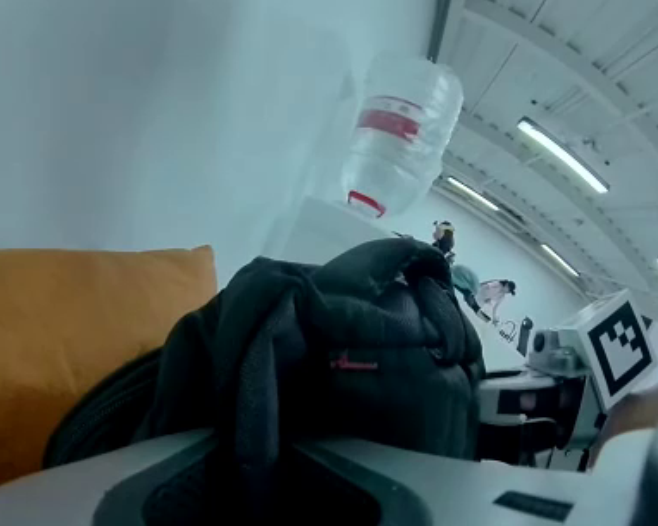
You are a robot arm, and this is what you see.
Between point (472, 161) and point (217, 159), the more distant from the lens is point (472, 161).
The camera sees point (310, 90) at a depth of 58.7 cm.
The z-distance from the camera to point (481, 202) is 493.9 cm.
